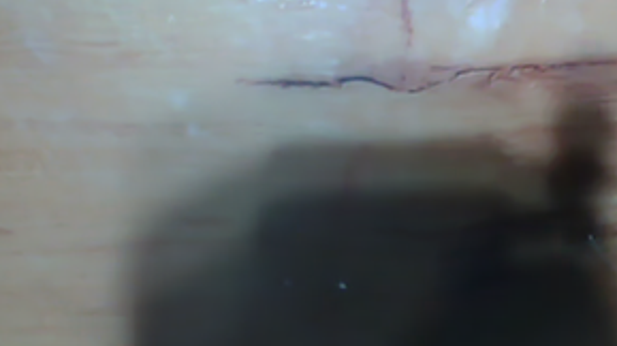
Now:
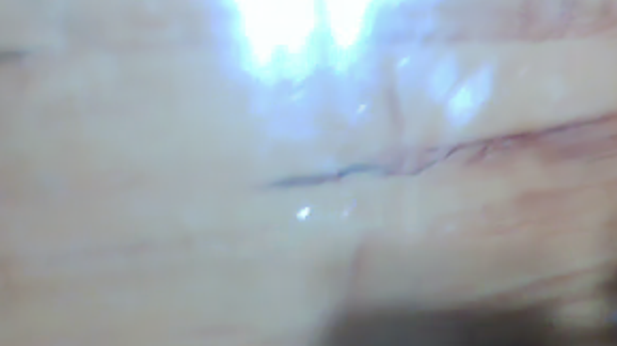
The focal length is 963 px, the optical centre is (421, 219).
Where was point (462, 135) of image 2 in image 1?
[472, 58]
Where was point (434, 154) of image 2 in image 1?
[440, 74]
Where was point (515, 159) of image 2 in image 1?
[521, 89]
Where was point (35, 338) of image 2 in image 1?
[5, 208]
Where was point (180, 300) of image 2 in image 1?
[160, 188]
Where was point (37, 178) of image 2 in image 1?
[22, 42]
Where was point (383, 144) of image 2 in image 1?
[389, 55]
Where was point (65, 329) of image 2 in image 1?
[37, 203]
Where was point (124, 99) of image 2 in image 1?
out of view
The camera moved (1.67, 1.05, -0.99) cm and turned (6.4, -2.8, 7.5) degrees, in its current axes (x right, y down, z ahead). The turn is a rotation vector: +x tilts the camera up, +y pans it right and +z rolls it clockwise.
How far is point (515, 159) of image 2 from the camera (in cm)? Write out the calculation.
In image 1: (521, 89)
Lens distortion: small
Without the rotation = (521, 89) rotated by (-6.4, 2.8, -7.5) degrees = (557, 182)
Parallax in x = 557 - 515 = 42 px
Pixels from centre = 557 - 421 = 136 px
Depth = (focal length * move right - pixels from centre * move ahead) / parallax = (963 * 1.67 - 136 * (-0.99)) / 42 = (1608.21 - (-134.64)) / 42 = 1742.85 / 42 = 41.5 cm
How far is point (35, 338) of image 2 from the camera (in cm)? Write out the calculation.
In image 1: (5, 208)
Lens distortion: small
Without the rotation = (5, 208) rotated by (-6.4, 2.8, -7.5) degrees = (66, 366)
Parallax in x = 66 - 35 = 31 px
Pixels from centre = 66 - 421 = -355 px
Depth = (focal length * move right - pixels from centre * move ahead) / parallax = (963 * 1.67 - (-355) * (-0.99)) / 31 = (1608.21 - 351.45) / 31 = 1256.76 / 31 = 40.5 cm
